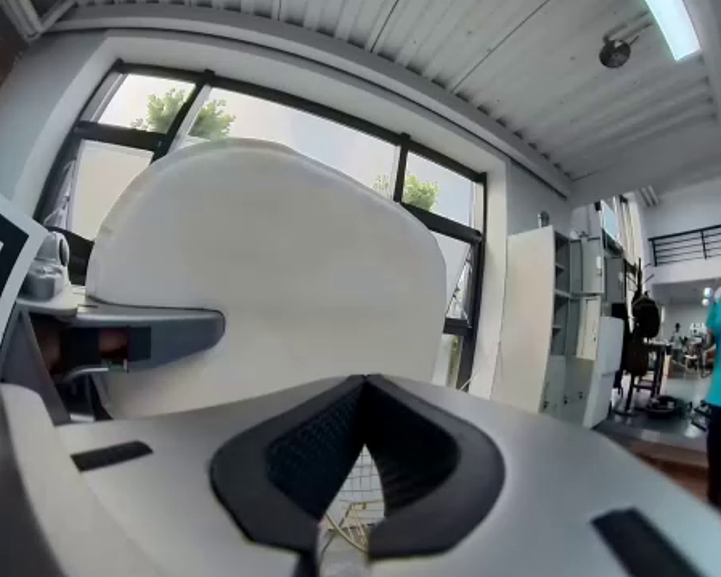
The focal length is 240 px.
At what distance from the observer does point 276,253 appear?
0.18m

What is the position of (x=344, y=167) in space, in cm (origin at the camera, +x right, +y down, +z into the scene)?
(-12.7, -93.2, 173.1)

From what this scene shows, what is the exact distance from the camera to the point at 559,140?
5.405 feet

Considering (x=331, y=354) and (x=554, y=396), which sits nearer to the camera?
(x=331, y=354)

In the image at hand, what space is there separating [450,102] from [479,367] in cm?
217.4

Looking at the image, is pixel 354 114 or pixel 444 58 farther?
pixel 354 114

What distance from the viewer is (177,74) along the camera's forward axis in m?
1.21

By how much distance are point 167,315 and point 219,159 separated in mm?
109

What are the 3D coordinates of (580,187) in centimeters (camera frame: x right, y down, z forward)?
(256.8, -110.2, 206.5)

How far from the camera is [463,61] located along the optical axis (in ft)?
4.01

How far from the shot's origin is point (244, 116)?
148.1cm

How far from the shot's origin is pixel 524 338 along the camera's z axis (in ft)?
5.01

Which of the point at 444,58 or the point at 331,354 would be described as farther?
the point at 444,58

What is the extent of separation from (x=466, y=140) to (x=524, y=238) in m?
0.95

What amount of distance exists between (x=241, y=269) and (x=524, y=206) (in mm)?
2533

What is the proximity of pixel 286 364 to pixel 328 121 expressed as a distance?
6.770 ft

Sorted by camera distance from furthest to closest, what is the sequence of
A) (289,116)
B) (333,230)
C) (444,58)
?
(289,116) → (444,58) → (333,230)

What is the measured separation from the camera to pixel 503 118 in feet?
5.38

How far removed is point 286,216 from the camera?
0.593ft

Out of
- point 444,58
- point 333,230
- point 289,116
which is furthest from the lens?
point 289,116

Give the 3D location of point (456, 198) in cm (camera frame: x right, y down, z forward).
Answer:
(93.1, -85.2, 212.7)

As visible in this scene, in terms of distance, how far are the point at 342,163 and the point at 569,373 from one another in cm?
233.8

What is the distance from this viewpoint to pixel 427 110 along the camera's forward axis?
157.9 cm
